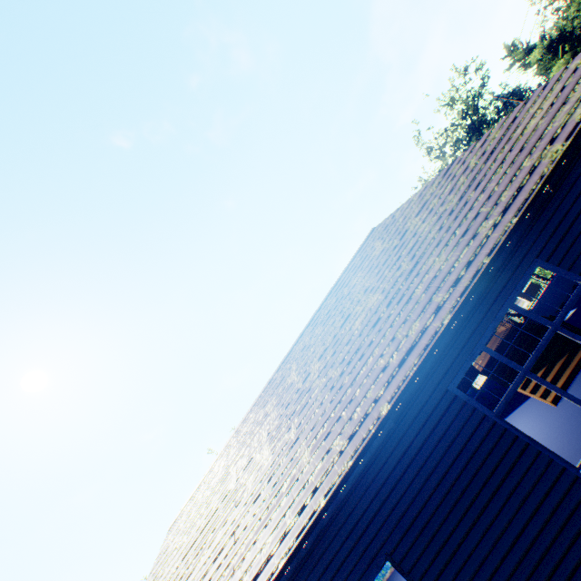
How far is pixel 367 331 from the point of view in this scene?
25.1 ft

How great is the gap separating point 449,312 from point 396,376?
1588mm

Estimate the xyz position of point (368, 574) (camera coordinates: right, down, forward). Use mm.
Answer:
(1351, 4936, 5055)

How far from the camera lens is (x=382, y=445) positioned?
5.49 metres

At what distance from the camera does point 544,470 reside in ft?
14.9

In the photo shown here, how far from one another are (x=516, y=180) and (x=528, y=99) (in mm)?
3348

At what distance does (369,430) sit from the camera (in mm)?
5465

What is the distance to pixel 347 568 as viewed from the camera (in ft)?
17.0

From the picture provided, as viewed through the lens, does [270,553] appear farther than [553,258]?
Yes

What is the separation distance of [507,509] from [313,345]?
21.1 feet

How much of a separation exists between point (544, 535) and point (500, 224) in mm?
5148

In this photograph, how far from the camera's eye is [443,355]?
18.0ft

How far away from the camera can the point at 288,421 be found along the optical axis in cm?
852

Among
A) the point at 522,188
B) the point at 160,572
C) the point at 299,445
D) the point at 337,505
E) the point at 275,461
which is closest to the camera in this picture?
the point at 337,505

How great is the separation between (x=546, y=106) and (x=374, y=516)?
31.1 ft

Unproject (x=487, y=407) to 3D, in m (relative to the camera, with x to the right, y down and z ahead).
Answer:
(8.85, 5.23, 13.02)

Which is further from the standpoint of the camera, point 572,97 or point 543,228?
point 572,97

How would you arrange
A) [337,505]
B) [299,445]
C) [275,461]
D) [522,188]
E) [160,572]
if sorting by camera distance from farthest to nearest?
[160,572] > [275,461] > [299,445] > [522,188] > [337,505]

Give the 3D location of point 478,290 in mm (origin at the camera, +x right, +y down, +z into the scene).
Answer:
(3354, -8, 5172)

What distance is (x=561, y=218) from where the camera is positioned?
17.6 feet

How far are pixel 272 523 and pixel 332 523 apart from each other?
1.64m

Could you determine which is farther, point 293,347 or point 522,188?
point 293,347

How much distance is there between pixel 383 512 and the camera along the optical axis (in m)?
5.21
